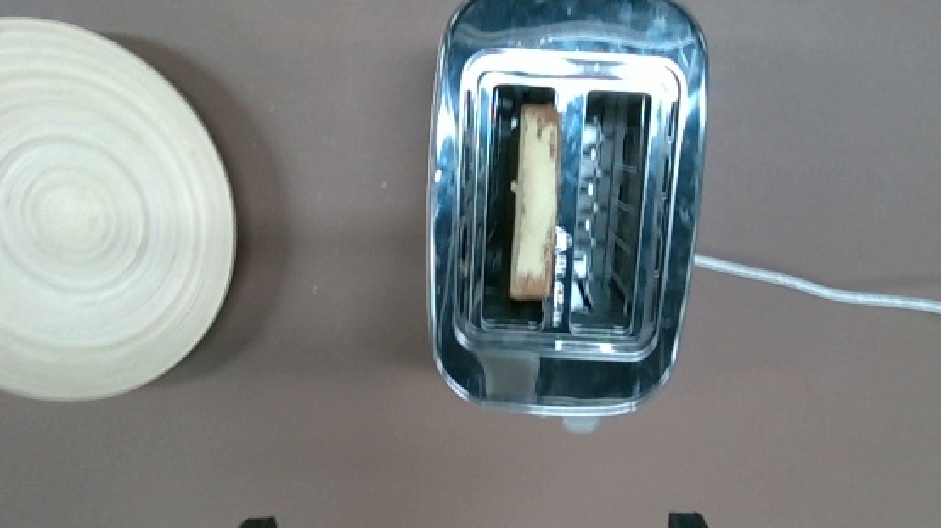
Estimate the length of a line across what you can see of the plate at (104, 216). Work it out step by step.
Physical size ≈ 28.5 cm
Edge pixels: (103, 39), (103, 396)
Size in the image = 396 − 39 = 357 px
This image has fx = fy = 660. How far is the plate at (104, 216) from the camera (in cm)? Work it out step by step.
Depth = focal length × physical size / size in the image = 660 × 28.5 / 357 = 52.7 cm
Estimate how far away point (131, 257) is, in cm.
54.6
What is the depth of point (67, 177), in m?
0.53
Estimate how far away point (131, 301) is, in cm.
54.9
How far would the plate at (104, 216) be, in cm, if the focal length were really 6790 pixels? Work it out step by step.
Depth = focal length × physical size / size in the image = 6790 × 28.5 / 357 = 542.1 cm
